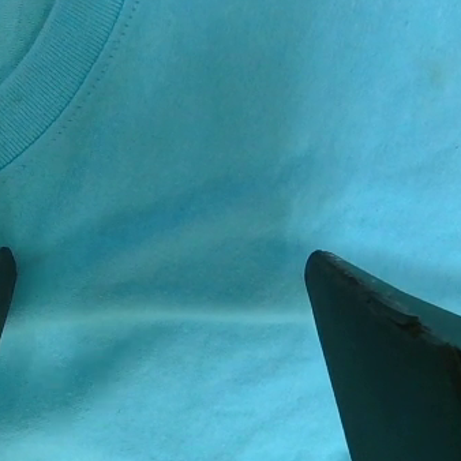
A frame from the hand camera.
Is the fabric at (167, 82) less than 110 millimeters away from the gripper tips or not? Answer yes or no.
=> Yes.
